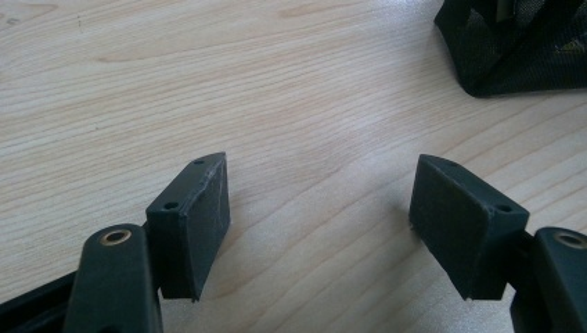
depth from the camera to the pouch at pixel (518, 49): 11cm
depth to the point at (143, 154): 12cm
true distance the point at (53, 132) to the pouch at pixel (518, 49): 18cm
